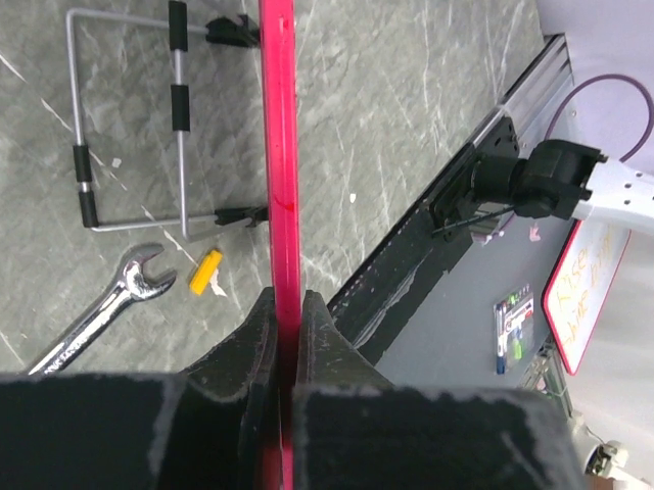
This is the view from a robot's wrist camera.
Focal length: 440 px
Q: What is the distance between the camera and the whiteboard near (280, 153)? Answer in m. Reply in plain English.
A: The camera sees the whiteboard near (280, 153) at a depth of 0.099 metres.
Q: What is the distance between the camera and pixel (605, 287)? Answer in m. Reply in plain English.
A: The camera sees pixel (605, 287) at a depth of 0.998 metres.
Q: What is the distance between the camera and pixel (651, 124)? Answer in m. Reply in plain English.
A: The camera sees pixel (651, 124) at a depth of 0.706 metres.
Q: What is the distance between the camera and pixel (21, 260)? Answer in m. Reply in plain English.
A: The camera sees pixel (21, 260) at a depth of 0.302 metres.
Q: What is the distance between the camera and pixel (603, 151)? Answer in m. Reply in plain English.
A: The camera sees pixel (603, 151) at a depth of 0.800 metres.
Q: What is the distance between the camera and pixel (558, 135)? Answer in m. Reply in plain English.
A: The camera sees pixel (558, 135) at a depth of 0.746 metres.
